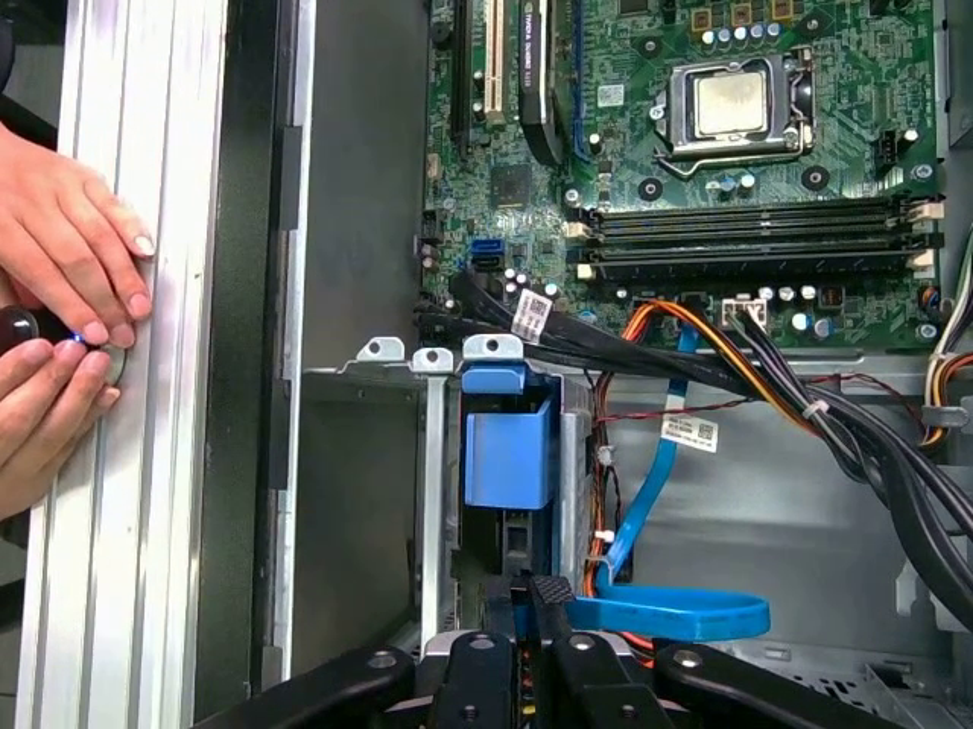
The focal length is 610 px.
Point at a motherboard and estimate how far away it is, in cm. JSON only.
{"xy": [724, 158], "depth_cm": 29.2}
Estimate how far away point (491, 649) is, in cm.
11.0
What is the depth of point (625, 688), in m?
0.093
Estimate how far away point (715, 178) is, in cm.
29.6
